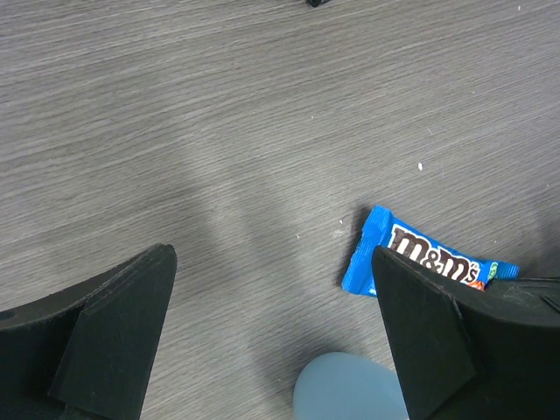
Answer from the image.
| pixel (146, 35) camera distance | 0.217 metres |
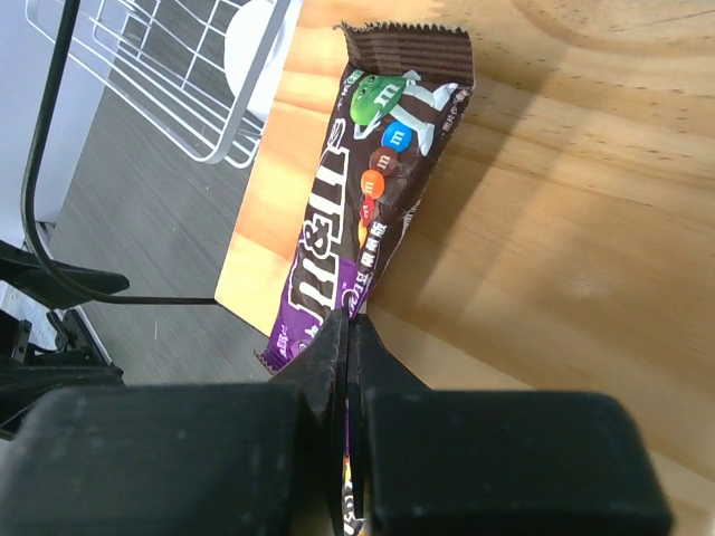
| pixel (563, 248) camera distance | 0.128 metres |
